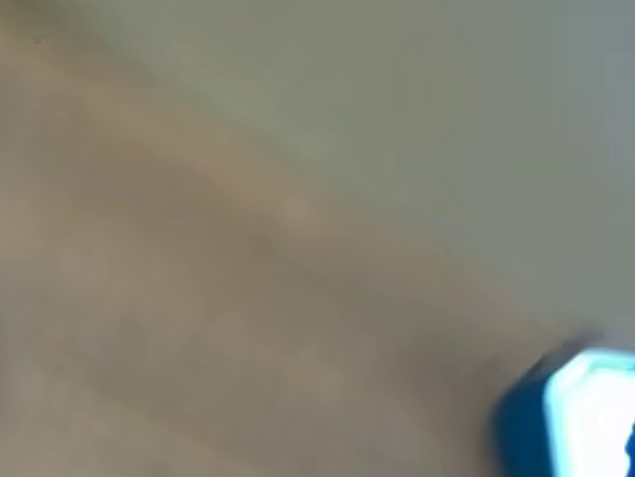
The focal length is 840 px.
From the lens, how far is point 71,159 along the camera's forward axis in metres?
0.544

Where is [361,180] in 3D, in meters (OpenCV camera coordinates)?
(0.031, -0.046, 0.662)

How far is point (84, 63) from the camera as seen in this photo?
597 millimetres

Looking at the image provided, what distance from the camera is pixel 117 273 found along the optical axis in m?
0.518

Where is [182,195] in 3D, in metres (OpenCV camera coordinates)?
(-0.095, -0.030, 0.583)

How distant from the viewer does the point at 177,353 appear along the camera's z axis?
20.09 inches

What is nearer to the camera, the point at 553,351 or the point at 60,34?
the point at 60,34

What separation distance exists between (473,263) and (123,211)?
0.303 m

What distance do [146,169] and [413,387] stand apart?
0.236 m

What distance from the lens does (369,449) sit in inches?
21.81

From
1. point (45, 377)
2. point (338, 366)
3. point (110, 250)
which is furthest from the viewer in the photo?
point (338, 366)

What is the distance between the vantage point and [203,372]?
1.688 feet

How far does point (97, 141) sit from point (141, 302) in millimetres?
126

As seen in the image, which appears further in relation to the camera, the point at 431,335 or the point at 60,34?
the point at 431,335

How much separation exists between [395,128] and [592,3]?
157mm

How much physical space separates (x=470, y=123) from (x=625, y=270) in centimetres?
18.5

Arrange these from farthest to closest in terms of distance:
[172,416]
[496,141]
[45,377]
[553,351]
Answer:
[553,351] > [496,141] > [172,416] > [45,377]

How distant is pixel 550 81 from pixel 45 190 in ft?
1.103

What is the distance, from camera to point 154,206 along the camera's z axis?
1.846 feet

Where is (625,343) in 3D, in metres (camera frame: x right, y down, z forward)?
(0.250, 0.084, 0.754)

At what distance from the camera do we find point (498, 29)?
0.549 m

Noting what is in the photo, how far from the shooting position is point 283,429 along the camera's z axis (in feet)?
1.726

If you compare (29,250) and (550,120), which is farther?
(550,120)
